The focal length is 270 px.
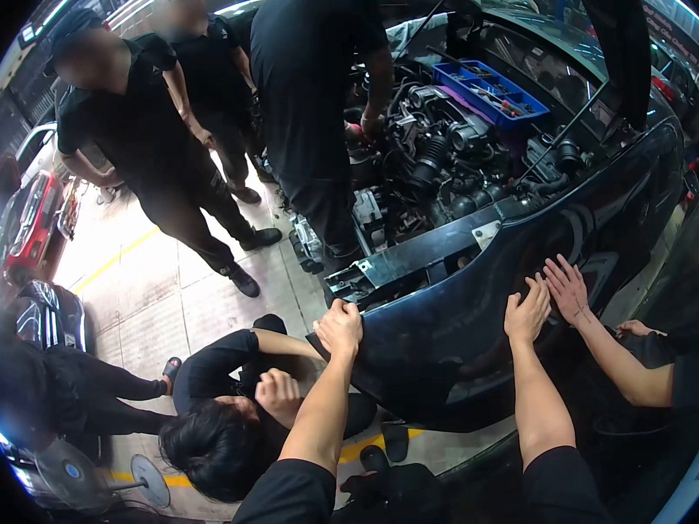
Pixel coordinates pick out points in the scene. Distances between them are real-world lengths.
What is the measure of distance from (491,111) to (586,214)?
0.55 m

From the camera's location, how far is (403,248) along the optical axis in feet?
2.08

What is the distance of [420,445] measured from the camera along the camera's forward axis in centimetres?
113.6

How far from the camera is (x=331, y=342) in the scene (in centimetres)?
53.6

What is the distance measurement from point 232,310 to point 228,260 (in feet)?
1.05

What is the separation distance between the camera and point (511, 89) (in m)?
0.86

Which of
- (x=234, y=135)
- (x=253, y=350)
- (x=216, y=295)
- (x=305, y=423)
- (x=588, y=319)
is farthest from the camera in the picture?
(x=216, y=295)

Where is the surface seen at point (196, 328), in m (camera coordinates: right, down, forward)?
(-0.985, 0.429, 1.473)

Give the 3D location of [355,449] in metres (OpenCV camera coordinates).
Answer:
(0.018, 0.970, 1.136)

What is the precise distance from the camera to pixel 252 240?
1.57 m

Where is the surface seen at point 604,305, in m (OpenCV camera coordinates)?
(0.839, 0.153, 0.575)

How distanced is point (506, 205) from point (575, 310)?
0.35 meters

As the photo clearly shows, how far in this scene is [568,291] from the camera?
0.46 meters

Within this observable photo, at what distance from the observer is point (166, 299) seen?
157.7 centimetres

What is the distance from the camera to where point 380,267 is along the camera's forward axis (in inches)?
24.46

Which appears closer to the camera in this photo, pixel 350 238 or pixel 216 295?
pixel 350 238

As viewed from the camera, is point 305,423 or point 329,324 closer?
point 305,423

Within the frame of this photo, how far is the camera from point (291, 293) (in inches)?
58.46

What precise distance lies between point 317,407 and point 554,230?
932 millimetres

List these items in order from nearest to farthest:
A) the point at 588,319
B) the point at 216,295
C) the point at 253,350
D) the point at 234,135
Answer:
the point at 588,319
the point at 253,350
the point at 234,135
the point at 216,295

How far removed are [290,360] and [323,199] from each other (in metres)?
0.79

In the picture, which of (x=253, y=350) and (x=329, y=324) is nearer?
(x=329, y=324)

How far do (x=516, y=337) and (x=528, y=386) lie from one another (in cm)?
12.9
